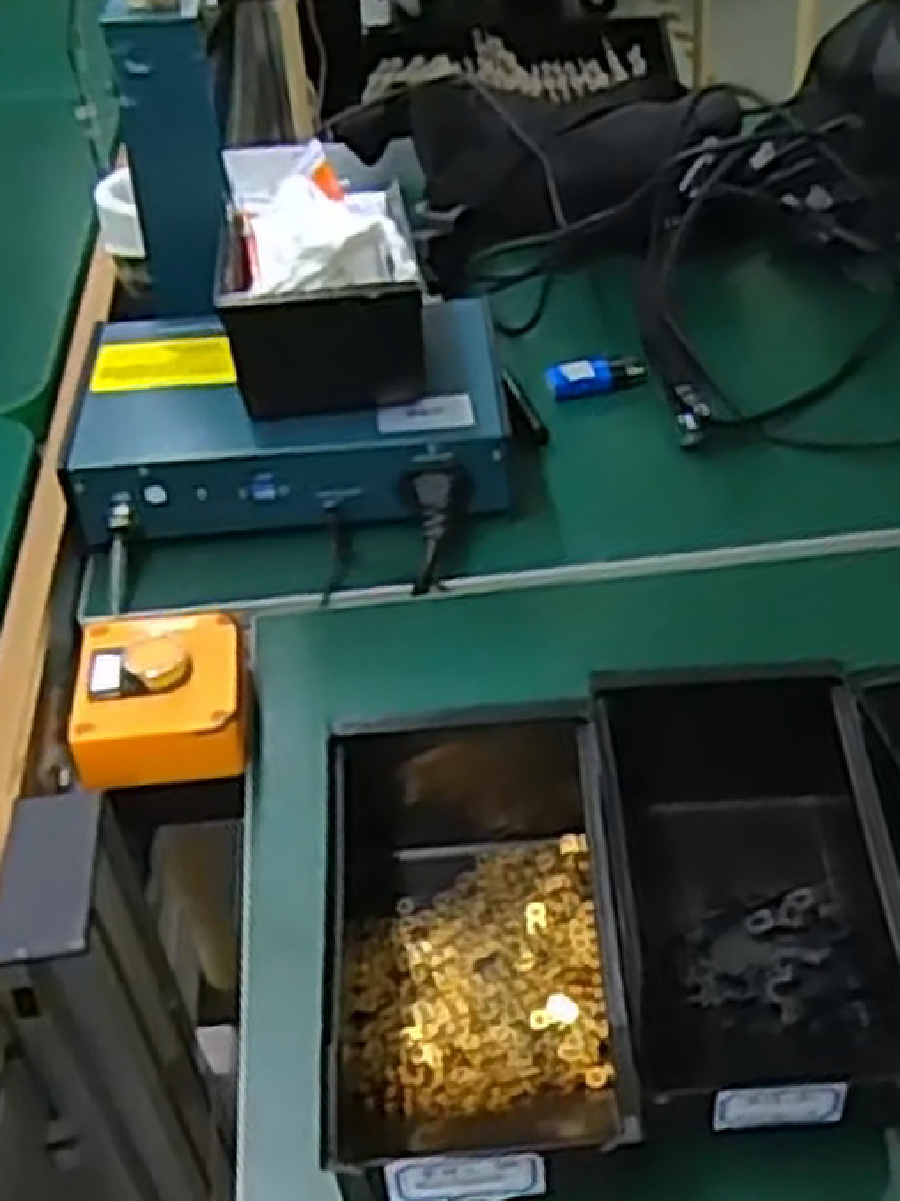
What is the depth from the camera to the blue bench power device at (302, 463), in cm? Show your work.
Opposite edges: (69, 440), (507, 405)
True size across the view ≈ 24.8 cm
Size in the image = √((507 - 69)² + (440 - 405)²) = 439 px
Focal length ≈ 1400 px
Depth = focal length · true size / size in the image = 1400 · 24.8 / 439 = 79.1 cm
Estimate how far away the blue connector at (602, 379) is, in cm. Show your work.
Opposite edges: (547, 384), (646, 367)
True size across the view ≈ 6.3 cm
Size in the image = √((646 - 547)² + (384 - 367)²) = 100 px
Depth = focal length · true size / size in the image = 1400 · 6.3 / 100 = 88.2 cm
